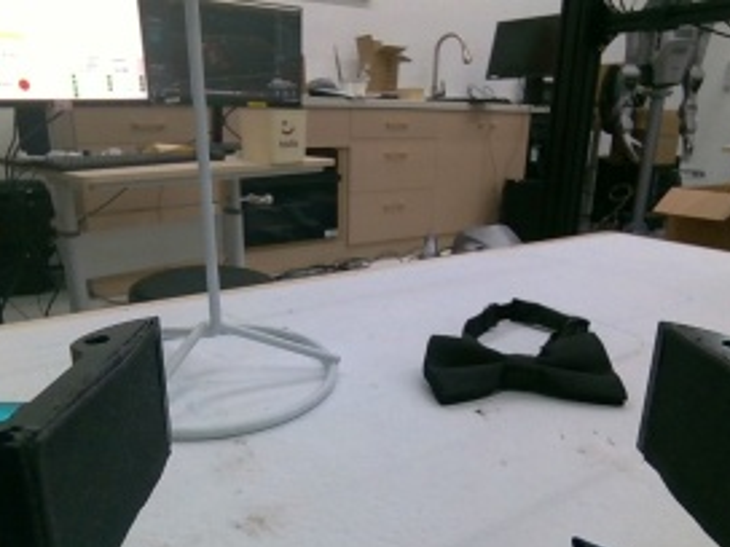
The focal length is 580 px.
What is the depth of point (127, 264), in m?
1.872
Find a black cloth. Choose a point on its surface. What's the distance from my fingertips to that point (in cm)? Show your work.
Where the fingertips would meet: pixel (396, 359), depth ≈ 11.4 cm
Black cloth: pixel (471, 371), depth ≈ 29.7 cm
Forward = object depth − fingertip depth = 29.7 − 11.4 = 18.3 cm
Right of the fingertips ≈ 5.4 cm
Down from the fingertips ≈ 1.8 cm
Distance = √(forward² + right² + down²) = √(18.3² + 5.4² + 1.8²) = 19.2 cm
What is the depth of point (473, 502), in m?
0.215
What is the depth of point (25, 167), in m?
1.511
